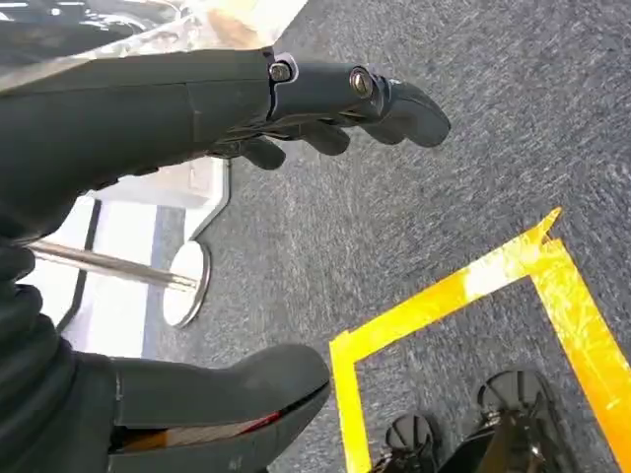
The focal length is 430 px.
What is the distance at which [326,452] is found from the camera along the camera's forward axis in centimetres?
95.5

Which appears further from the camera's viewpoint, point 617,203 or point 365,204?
point 365,204

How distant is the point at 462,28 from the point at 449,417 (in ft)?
3.160

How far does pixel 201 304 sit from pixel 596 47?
1.549 m

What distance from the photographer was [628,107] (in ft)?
2.357

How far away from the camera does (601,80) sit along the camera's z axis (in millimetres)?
773

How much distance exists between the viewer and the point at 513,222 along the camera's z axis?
0.808 metres

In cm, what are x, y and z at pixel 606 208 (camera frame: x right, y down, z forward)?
(47.6, -4.6, 68.9)

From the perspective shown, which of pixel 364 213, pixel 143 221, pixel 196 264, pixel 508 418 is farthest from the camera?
pixel 143 221

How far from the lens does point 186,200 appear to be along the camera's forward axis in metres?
2.154

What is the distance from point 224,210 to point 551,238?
1.464 meters

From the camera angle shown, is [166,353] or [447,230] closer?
[447,230]

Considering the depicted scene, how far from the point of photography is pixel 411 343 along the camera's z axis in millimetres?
882

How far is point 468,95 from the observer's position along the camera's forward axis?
1019mm

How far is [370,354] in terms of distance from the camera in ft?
3.137

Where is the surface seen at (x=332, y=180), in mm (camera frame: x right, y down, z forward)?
(54, -173, 1333)

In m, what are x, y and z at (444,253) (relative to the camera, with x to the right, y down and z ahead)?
(0.273, 0.037, 0.904)

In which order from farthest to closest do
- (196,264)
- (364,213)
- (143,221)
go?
(143,221) > (196,264) > (364,213)

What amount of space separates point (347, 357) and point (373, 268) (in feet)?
0.726

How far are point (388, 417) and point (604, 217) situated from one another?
0.538 metres

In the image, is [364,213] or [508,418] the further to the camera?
[364,213]

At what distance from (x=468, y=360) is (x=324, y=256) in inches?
21.55

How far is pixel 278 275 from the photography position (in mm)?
1396
